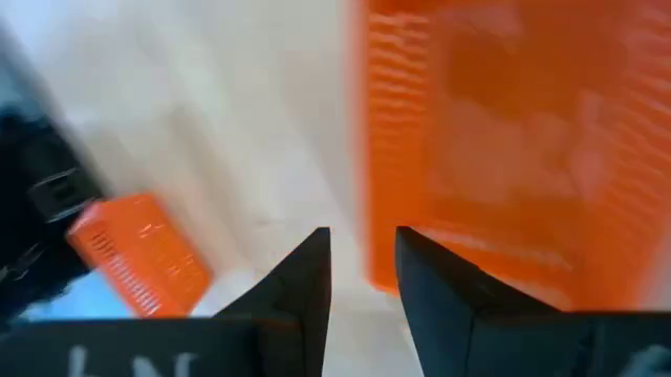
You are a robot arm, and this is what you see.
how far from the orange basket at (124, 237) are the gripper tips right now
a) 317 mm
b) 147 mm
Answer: a
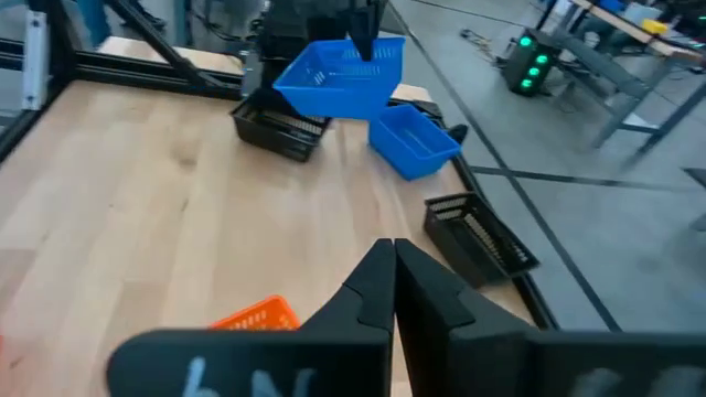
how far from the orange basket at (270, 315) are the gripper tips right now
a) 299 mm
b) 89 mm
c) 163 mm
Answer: a
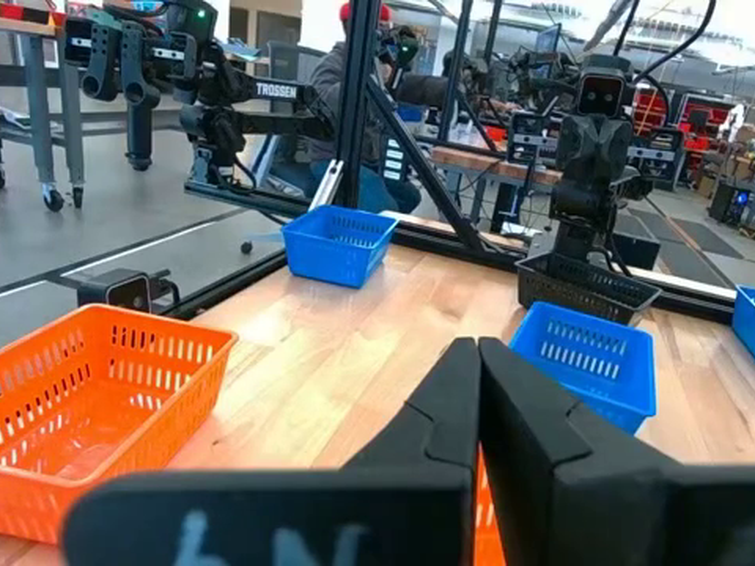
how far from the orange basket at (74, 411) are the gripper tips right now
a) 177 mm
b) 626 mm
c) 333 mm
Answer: c
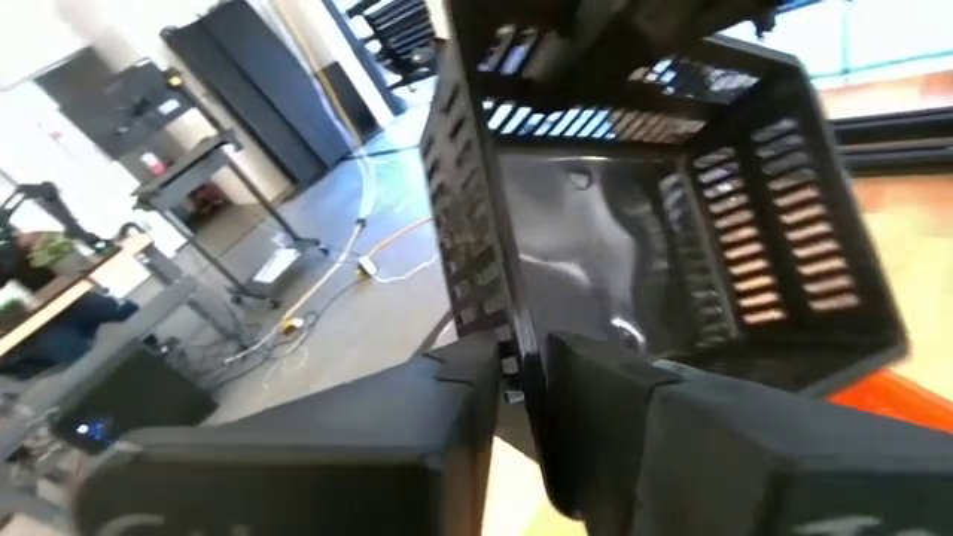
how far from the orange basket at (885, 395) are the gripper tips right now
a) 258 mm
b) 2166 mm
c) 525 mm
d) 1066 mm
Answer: a
